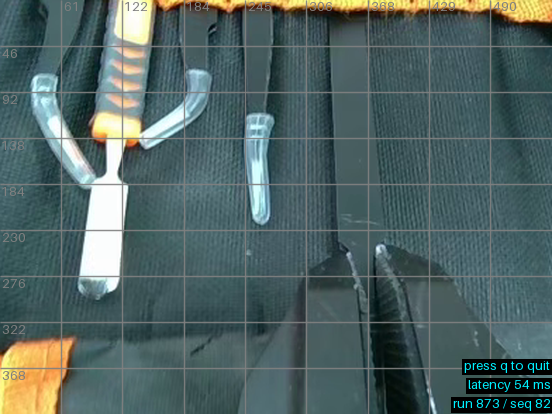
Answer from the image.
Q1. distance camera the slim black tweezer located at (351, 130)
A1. 128 mm

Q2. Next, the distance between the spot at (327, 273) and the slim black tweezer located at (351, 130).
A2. 52 mm

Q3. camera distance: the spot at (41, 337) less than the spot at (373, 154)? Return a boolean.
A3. true

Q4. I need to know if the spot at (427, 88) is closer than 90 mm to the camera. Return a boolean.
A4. false

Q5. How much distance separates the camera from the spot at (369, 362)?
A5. 66 mm

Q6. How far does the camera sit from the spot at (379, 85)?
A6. 137 mm

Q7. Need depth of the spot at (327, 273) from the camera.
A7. 86 mm

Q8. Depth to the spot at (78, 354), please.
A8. 97 mm

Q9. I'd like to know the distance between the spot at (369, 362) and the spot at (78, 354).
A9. 55 mm

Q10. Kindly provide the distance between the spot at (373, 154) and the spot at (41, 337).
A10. 77 mm

